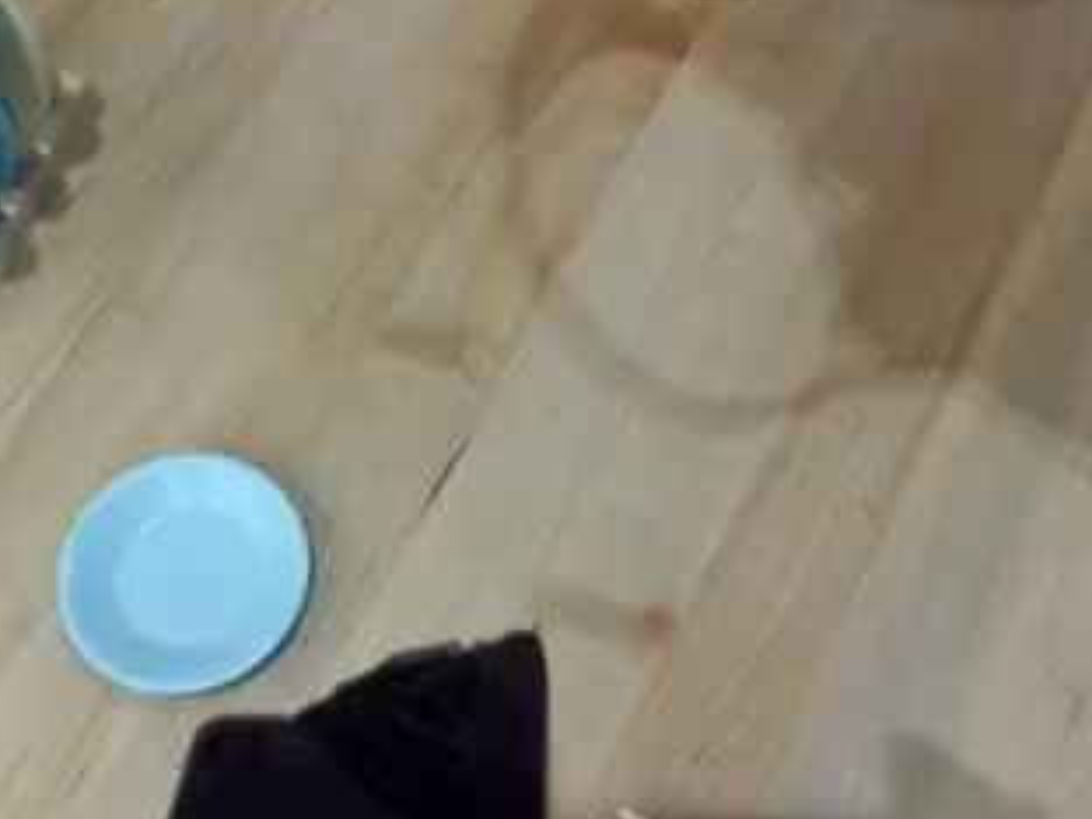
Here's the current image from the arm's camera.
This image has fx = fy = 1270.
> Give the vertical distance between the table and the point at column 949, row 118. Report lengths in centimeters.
0.0 cm
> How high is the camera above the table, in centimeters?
38.9 cm
